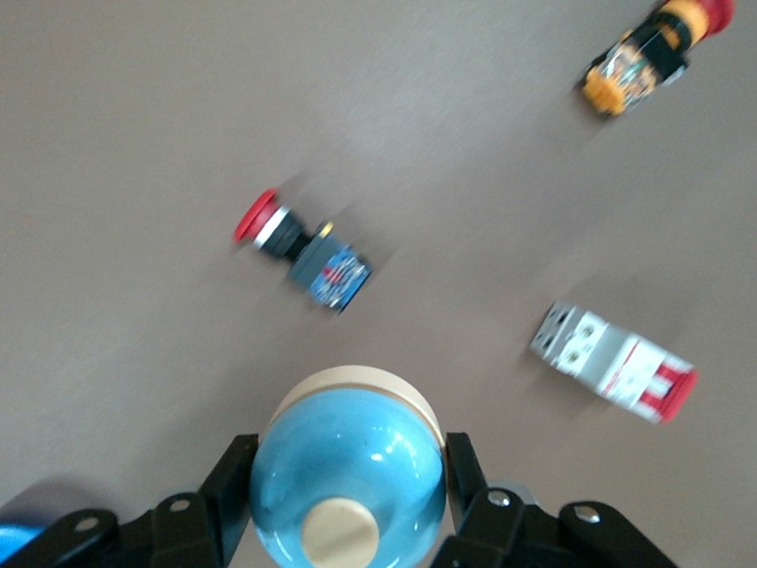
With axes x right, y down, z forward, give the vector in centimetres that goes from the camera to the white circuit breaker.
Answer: [12.9, 4.4, 25.4]
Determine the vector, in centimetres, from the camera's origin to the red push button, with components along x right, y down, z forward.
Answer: [-4.6, -2.2, 26.8]
